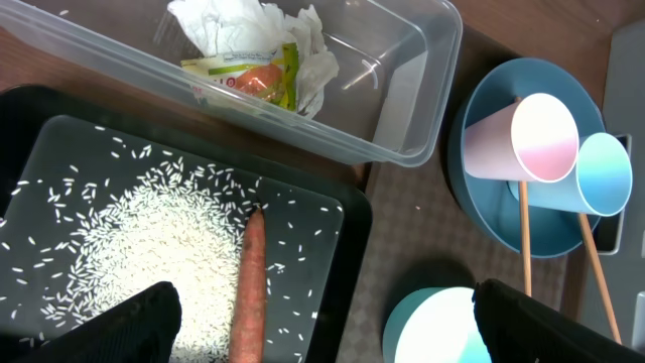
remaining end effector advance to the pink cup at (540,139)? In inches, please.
about 8.5 inches
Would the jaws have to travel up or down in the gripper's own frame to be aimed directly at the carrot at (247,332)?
down
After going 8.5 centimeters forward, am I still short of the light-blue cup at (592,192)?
yes
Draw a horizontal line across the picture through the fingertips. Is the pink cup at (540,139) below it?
no
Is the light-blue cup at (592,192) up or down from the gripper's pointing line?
down
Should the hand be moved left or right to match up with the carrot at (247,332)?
left
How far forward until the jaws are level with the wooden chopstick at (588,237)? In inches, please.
about 7.8 inches
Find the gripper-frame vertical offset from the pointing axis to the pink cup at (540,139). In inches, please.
1.0 inches down
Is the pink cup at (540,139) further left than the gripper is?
no
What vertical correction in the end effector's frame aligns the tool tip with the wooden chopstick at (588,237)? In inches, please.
4.8 inches down
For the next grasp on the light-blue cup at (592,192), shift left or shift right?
right
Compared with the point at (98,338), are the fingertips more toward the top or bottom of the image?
top
